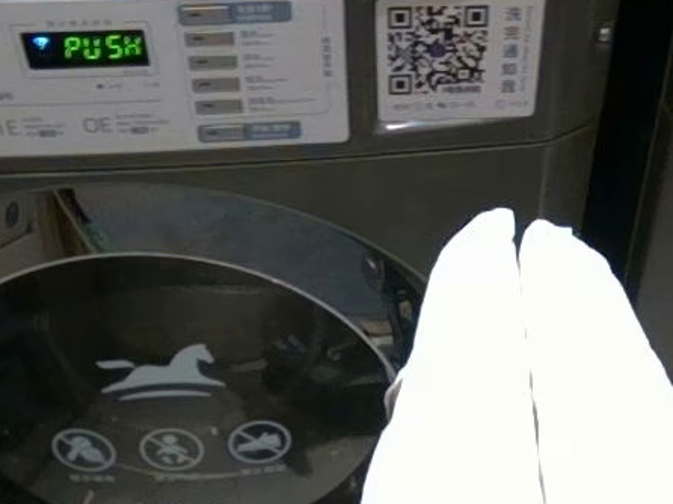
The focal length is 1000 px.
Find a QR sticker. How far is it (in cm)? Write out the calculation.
Pixel: (456, 38)
Endpoints: (381, 61), (538, 58)
Apparent size = √((538 − 381)² + (61 − 58)²) = 157 px
Real size ≈ 9.6 cm
Depth = focal length × real size ÷ apparent size = 1000 × 9.6 ÷ 157 = 61.1 cm
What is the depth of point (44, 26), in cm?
55.7
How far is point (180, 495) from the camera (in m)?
0.897
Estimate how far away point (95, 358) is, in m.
0.781
